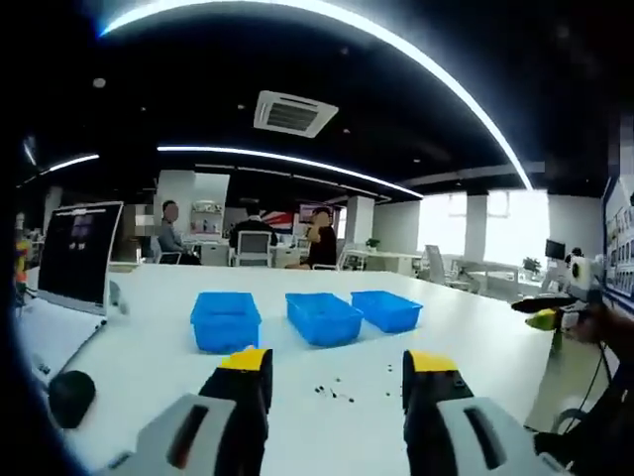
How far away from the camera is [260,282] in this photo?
0.793 meters

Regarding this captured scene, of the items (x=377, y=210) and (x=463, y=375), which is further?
(x=377, y=210)

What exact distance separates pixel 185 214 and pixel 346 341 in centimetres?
415.6

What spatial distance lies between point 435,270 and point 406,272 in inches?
98.03

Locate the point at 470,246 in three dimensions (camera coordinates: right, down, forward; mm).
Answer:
(3308, -253, 4203)

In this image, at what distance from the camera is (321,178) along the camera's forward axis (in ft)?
15.723

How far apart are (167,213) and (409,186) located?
4.785 metres

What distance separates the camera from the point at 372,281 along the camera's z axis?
106.3 cm

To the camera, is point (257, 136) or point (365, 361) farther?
point (257, 136)

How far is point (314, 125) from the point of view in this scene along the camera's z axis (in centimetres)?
231.0

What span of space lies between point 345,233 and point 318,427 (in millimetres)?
5428

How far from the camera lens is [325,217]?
233.4 cm

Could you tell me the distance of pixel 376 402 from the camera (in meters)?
0.210

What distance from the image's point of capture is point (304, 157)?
365.9cm

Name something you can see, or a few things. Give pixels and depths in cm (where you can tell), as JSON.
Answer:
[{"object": "scattered resistors", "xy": [334, 395], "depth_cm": 22.2}, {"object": "laptop", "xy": [77, 253]}, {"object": "white table", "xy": [467, 326], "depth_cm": 46.2}]

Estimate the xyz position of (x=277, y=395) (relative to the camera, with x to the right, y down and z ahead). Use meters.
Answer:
(-0.065, 0.168, 0.209)

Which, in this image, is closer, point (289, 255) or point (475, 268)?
point (289, 255)

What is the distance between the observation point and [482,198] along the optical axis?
3.943 metres
